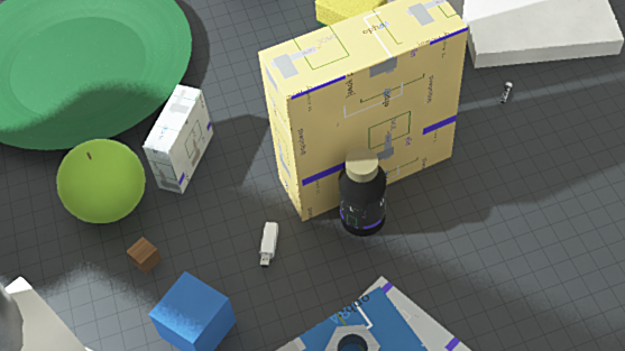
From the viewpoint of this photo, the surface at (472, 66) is 93.6 centimeters away.
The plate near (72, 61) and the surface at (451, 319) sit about 53.0 centimeters from each other.
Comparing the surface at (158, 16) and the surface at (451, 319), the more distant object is the surface at (158, 16).
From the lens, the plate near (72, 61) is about 97.0 centimeters away.
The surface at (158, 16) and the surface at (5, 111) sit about 20.6 centimeters from each other.
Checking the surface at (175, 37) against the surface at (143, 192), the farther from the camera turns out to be the surface at (175, 37).
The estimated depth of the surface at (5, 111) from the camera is 92.6 centimeters.
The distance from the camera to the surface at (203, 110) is 86.0 centimeters.
